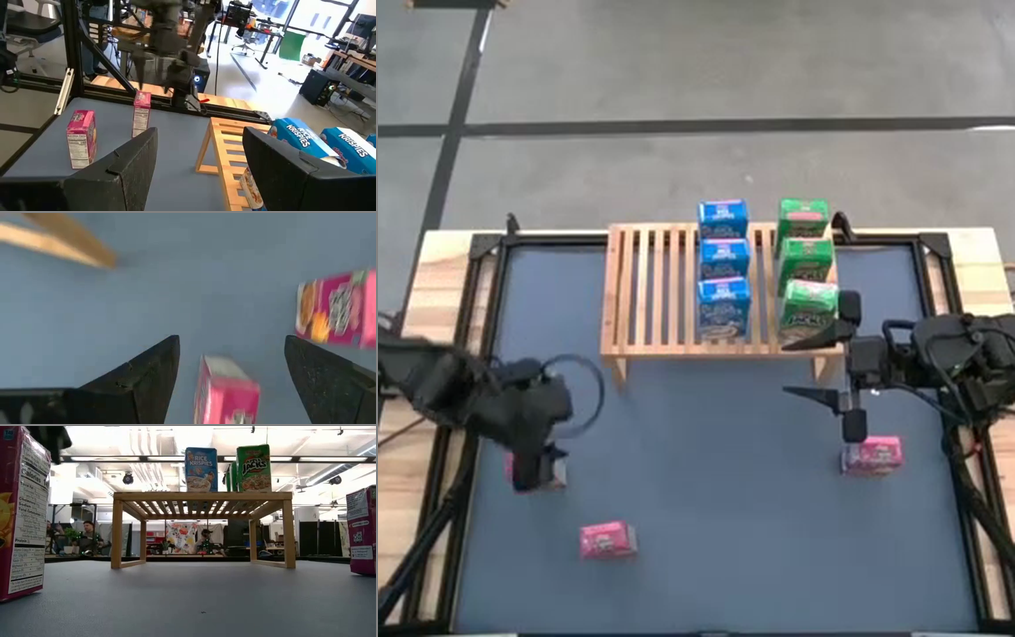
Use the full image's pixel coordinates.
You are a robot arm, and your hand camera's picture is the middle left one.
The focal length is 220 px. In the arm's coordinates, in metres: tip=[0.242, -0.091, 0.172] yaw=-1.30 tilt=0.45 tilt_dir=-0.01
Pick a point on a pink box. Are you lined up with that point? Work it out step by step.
Pink box: pixel (228, 397)
Where the gripper would land: (204, 332)
Error right in the picture ≈ 0.010 m
Error up in the picture ≈ -0.047 m
Picture right, in the arm's axes = (cos(yaw), sin(yaw)) = (cos(-1.30), sin(-1.30)) = (0.267, -0.964)
Picture up, in the arm's axes = (-sin(yaw), cos(yaw)) = (0.964, 0.267)
Move = error right × picture right + error up × picture up = 0.010 × (0.267, -0.964) + (-0.047) × (0.964, 0.267) = (-0.043, -0.022) m
Goal = tip + move = (0.242, -0.091) + (-0.043, -0.022) = (0.199, -0.113) m
Length of the move = √((-0.043)² + (-0.022)²) = 0.048 m
Lined up (within 0.02 m)? 0.048 ≥ 0.02, so no
